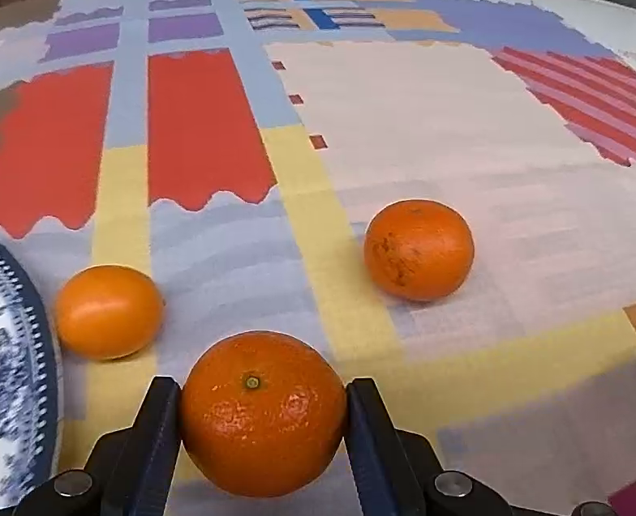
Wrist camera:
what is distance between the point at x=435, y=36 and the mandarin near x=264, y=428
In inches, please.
I'd say 15.5 inches.

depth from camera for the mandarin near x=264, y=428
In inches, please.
Its depth is about 3.7 inches.

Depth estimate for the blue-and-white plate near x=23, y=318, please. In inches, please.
Maybe 5.9 inches.

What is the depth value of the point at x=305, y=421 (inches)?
Depth: 3.8 inches.

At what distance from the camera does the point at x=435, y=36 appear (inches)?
15.6 inches or so.

